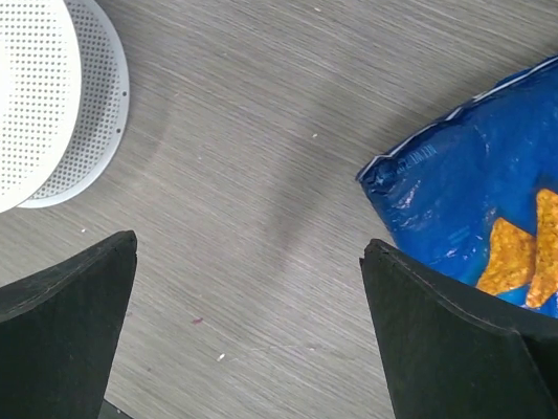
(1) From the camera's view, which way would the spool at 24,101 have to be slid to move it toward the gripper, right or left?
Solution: Right
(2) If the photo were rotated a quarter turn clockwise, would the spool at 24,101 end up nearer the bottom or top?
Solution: Top
